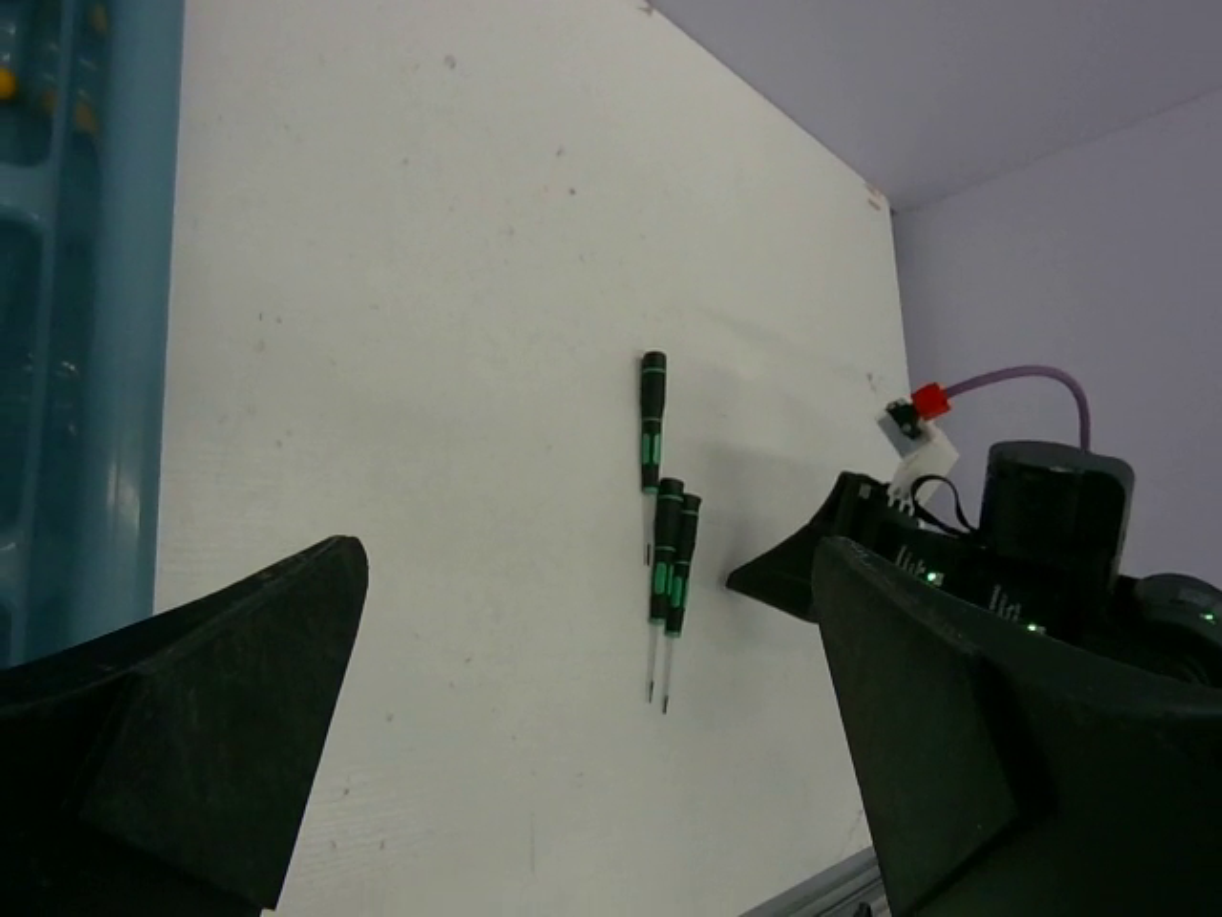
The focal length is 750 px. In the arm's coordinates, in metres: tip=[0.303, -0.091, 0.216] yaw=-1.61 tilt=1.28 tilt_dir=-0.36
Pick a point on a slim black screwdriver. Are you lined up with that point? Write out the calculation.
Slim black screwdriver: at (655, 362)
Spot straight below the gripper: (209, 610)
Gap right in the picture ≈ 0.259 m
Gap up in the picture ≈ 0.179 m
Picture right, in the arm's axes = (cos(yaw), sin(yaw)) = (cos(-1.61), sin(-1.61)) = (-0.039, -0.999)
Picture up, in the arm's axes = (-sin(yaw), cos(yaw)) = (0.999, -0.039)
Move = gap right × picture right + gap up × picture up = 0.259 × (-0.039, -0.999) + 0.179 × (0.999, -0.039) = (0.169, -0.266) m
Target = tip + move = (0.303, -0.091) + (0.169, -0.266) = (0.472, -0.357) m
Distance to move = √(0.169² + (-0.266)²) = 0.315 m
Lined up (within 0.02 m)? 0.315 ≥ 0.02, so no
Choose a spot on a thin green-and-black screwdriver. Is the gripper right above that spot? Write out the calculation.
Thin green-and-black screwdriver: at (684, 549)
Spot straight below the gripper: (209, 610)
Gap right in the picture ≈ 0.288 m
Gap up in the picture ≈ 0.054 m
Picture right, in the arm's axes = (cos(yaw), sin(yaw)) = (cos(-1.61), sin(-1.61)) = (-0.039, -0.999)
Picture up, in the arm's axes = (-sin(yaw), cos(yaw)) = (0.999, -0.039)
Move = gap right × picture right + gap up × picture up = 0.288 × (-0.039, -0.999) + 0.054 × (0.999, -0.039) = (0.043, -0.290) m
Target = tip + move = (0.303, -0.091) + (0.043, -0.290) = (0.346, -0.381) m
Distance to move = √(0.043² + (-0.290)²) = 0.293 m
Lined up (within 0.02 m)? 0.293 ≥ 0.02, so no
